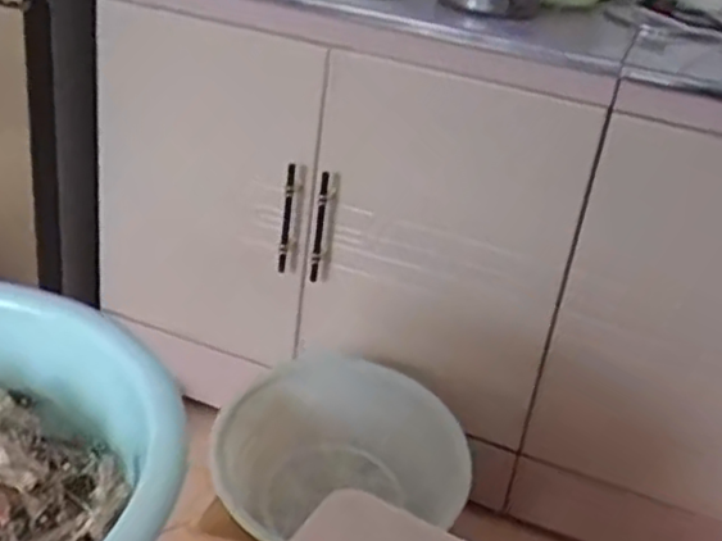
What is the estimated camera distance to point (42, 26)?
1260 mm

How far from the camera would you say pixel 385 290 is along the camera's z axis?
50.75 inches

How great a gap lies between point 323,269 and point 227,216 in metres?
0.186

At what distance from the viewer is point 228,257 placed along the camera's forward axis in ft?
4.515

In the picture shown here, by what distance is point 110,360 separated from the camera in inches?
22.75

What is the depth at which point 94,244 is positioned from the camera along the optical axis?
1471 mm

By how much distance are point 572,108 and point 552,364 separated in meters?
0.377

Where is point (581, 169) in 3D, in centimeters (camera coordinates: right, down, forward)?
(30.7, -14.0, 119.7)

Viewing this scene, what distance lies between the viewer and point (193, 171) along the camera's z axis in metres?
1.334

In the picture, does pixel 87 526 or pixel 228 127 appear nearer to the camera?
pixel 87 526

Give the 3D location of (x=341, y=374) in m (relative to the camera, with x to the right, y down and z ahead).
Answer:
(-0.028, 0.151, 1.244)

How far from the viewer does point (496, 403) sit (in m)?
1.316

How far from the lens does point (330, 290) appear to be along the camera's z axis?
4.296 feet

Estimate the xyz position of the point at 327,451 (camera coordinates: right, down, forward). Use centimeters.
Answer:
(-4.9, 26.7, 127.4)

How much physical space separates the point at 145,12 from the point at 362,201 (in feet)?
1.363

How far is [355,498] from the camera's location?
88.0 centimetres

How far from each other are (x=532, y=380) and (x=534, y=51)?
0.495 m

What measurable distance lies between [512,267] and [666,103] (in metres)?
0.296

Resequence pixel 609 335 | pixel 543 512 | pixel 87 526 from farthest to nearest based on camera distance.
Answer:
pixel 543 512
pixel 609 335
pixel 87 526

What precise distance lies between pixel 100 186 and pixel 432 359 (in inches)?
24.28

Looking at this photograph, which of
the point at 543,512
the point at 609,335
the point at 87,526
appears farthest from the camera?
the point at 543,512
